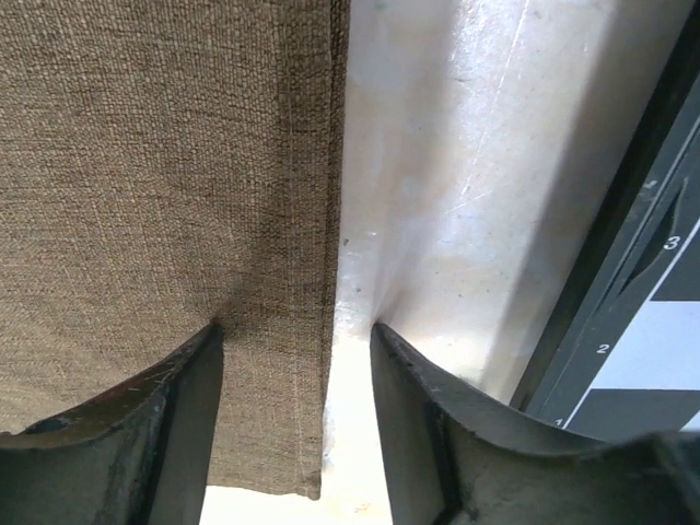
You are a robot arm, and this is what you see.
Q: Depth to pixel 115,411, please. Use meters. Digits only.
A: 0.075
Q: What's the distance from my viewpoint to the napkin near 65,163 in meters? Digits only.
A: 0.107
Q: Estimate how far from the lens pixel 255,372 is. Use meters. Digits only.
A: 0.163
